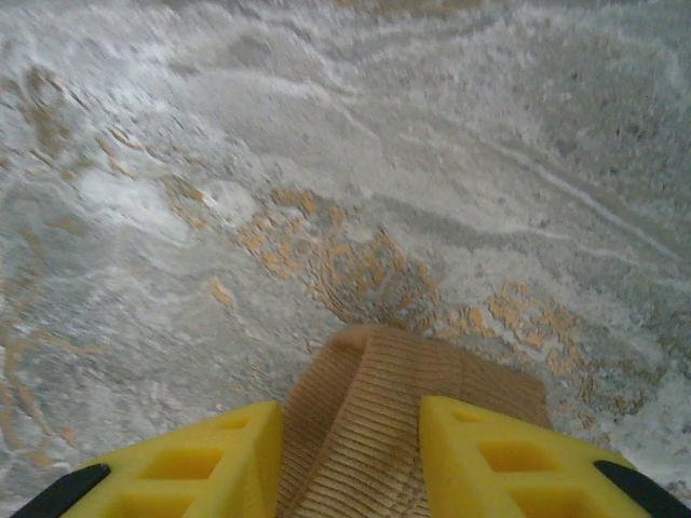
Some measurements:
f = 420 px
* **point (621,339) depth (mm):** 114
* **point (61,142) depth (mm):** 131
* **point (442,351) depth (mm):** 109
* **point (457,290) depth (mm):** 118
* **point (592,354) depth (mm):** 114
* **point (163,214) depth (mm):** 126
